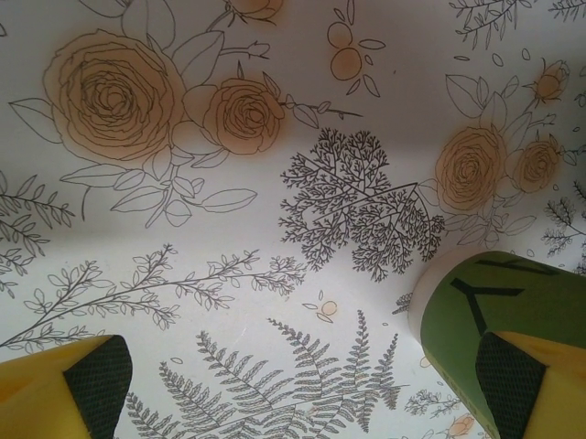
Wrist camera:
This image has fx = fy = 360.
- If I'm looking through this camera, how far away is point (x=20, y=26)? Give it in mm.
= 100
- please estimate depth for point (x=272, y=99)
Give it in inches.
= 5.0
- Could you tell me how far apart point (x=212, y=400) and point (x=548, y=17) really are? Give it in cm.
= 22.3
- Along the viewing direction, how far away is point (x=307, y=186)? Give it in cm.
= 14.2
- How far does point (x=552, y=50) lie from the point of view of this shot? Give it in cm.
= 16.0
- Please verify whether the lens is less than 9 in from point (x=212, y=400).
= yes
